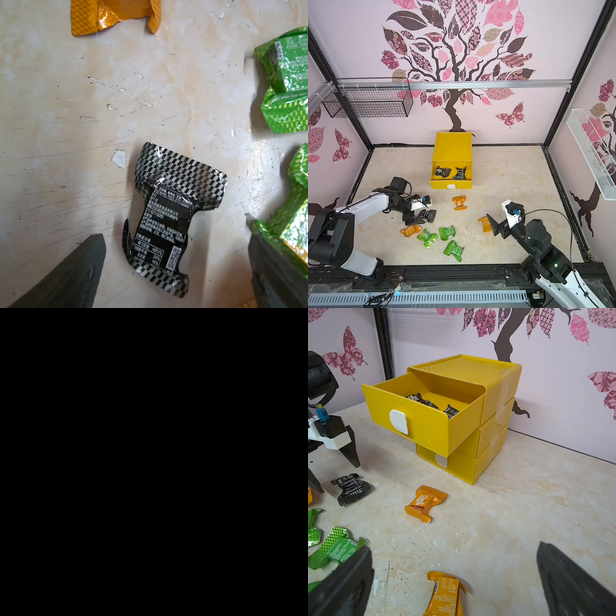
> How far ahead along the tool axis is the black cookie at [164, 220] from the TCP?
1.9 centimetres
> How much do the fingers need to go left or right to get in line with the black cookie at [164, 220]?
0.6 centimetres left
